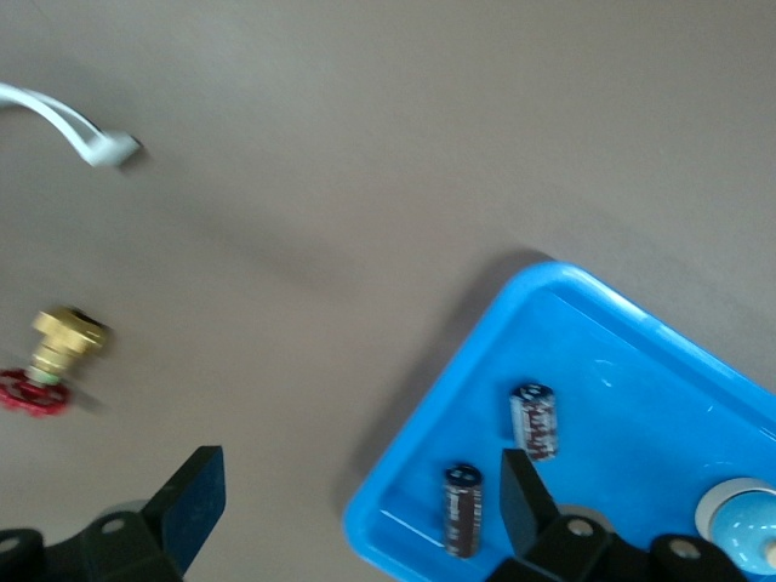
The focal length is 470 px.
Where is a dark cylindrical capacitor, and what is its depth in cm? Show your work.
Pixel: (462, 478)
Edges: (463, 464), (463, 557)
Span in pixels = 557 - 464 = 93 px
Real span ~ 6.6 cm
Depth = focal length * real span / span in pixels = 470 * 6.6 / 93 = 33.4 cm
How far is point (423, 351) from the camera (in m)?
0.343
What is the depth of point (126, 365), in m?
0.360
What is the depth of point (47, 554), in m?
0.100
